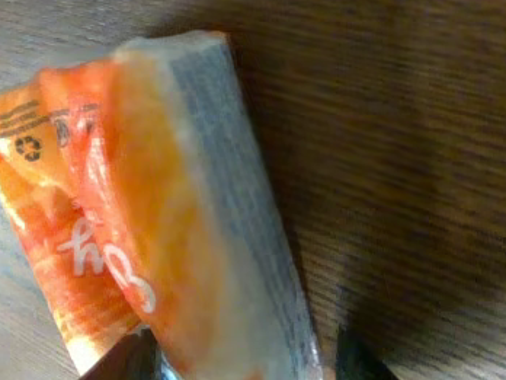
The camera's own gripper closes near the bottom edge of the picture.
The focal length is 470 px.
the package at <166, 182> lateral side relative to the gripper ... left
